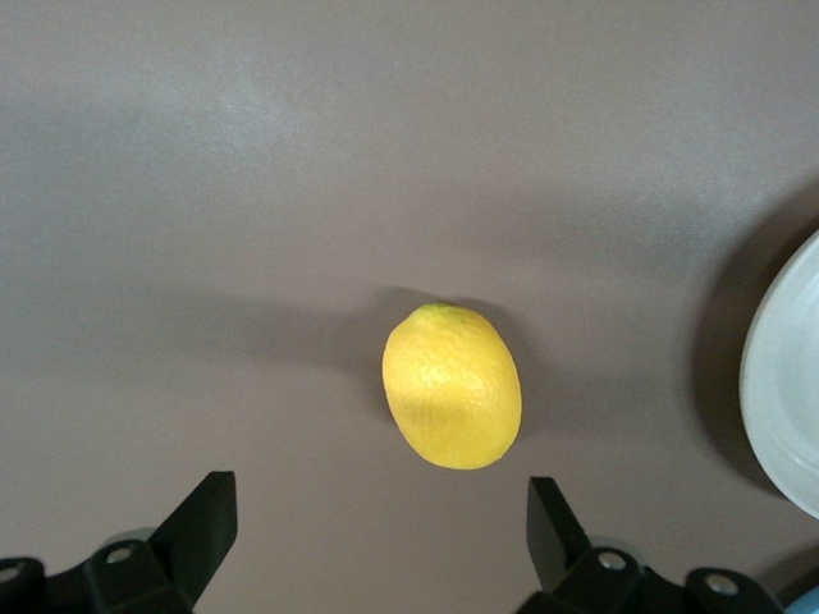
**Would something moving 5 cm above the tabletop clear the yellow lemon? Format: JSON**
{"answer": false}

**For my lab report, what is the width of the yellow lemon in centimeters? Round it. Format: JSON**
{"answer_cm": 6}

